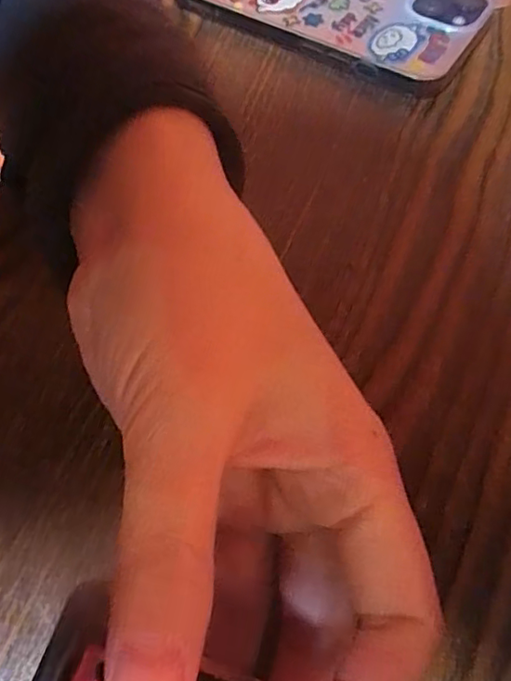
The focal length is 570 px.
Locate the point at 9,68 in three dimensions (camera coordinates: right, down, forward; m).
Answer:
(-0.094, -0.104, 0.210)

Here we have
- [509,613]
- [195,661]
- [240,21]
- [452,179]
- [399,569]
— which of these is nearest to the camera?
[195,661]

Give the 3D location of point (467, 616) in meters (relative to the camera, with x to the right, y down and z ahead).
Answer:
(0.057, 0.074, 0.157)

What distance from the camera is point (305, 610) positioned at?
0.136m

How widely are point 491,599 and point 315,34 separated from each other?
0.235 meters

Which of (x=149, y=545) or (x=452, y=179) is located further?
(x=452, y=179)

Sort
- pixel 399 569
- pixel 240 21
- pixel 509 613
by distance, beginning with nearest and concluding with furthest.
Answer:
pixel 399 569, pixel 509 613, pixel 240 21

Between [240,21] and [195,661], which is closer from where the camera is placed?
[195,661]

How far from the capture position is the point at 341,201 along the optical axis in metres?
0.222

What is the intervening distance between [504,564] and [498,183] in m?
0.143

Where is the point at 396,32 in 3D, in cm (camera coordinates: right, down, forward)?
(6.3, -13.9, 25.2)

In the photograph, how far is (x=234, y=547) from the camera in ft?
0.474

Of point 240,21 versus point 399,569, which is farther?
point 240,21

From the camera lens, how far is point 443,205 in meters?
0.222

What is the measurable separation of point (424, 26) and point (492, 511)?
0.210 meters

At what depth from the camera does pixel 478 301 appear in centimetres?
20.0

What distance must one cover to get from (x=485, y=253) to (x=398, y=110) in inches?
3.09

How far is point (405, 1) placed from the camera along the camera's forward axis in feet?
0.860

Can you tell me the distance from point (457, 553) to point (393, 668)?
0.201 feet

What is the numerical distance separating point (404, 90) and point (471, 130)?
0.112 ft

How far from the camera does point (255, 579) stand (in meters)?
0.144

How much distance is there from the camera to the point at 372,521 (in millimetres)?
118

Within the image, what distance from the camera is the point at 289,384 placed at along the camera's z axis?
118 mm
